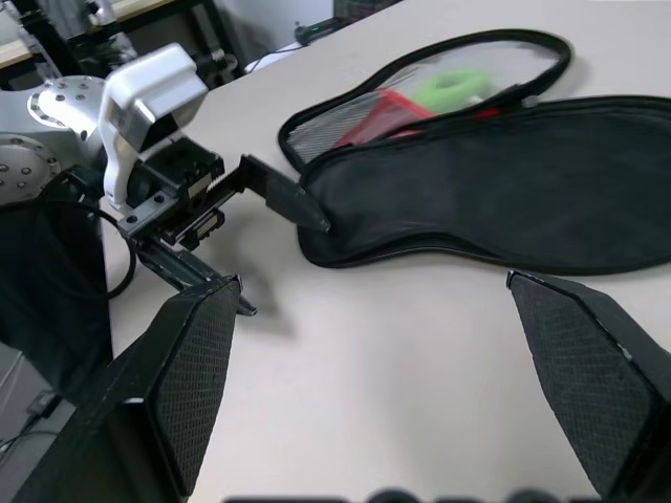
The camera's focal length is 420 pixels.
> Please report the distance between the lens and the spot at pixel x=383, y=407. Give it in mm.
192mm.
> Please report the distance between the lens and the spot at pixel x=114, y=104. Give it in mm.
208mm.
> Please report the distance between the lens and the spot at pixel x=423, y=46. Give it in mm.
512mm.
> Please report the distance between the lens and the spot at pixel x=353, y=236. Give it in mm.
267mm.
